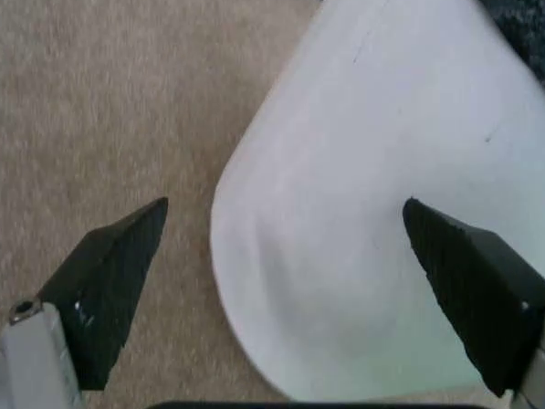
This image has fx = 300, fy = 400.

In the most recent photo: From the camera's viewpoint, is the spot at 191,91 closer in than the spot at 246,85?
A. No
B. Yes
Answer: B
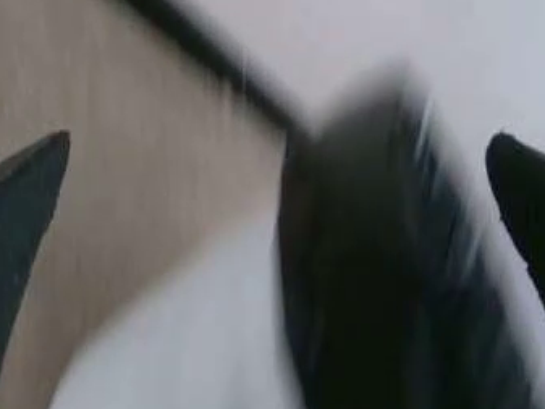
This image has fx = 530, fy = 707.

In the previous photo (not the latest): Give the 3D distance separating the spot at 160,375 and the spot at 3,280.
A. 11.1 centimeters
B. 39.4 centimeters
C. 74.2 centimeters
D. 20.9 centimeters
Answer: A
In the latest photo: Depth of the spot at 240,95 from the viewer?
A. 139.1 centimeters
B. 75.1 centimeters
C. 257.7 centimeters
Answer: B
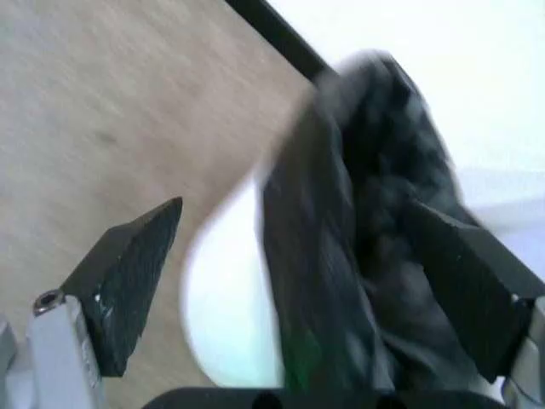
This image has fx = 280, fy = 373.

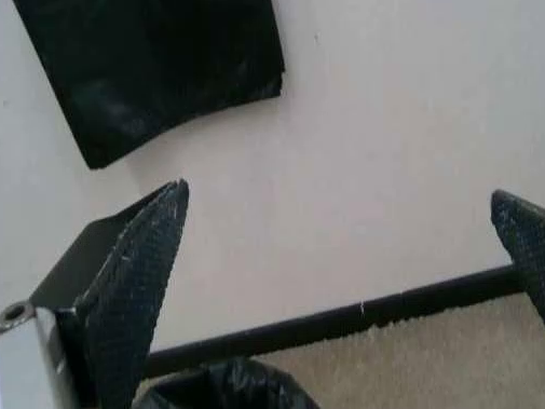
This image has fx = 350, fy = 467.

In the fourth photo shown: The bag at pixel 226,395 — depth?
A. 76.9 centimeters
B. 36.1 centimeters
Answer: B
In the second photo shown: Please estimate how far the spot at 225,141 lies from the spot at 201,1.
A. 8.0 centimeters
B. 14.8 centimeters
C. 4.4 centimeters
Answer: B
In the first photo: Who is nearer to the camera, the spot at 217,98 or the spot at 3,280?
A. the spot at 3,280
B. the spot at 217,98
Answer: A
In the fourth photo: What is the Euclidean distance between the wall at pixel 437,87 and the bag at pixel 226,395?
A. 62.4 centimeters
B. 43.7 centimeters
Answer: B
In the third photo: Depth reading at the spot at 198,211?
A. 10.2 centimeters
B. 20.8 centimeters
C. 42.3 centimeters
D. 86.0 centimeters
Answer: C
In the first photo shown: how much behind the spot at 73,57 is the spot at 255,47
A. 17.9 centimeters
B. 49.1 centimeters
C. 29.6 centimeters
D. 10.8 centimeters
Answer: A
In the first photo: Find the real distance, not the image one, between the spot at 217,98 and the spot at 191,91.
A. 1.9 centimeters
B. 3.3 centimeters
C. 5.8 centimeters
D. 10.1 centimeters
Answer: B
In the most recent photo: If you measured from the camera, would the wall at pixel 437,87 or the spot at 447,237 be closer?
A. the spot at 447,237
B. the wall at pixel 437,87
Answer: B
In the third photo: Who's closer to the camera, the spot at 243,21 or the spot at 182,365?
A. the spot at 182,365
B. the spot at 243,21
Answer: A
